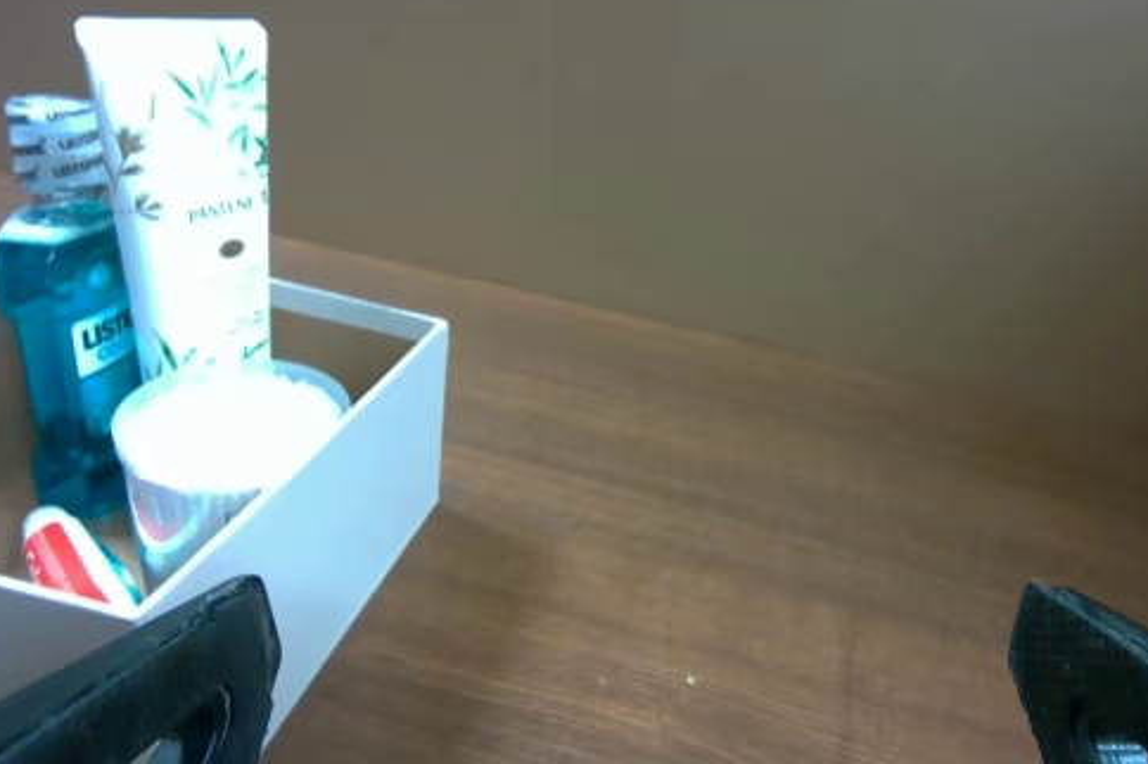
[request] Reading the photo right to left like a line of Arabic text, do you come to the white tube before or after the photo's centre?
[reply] After.
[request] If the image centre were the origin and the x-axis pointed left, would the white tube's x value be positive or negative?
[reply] Positive.
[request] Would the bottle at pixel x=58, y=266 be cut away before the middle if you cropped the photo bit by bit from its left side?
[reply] Yes.
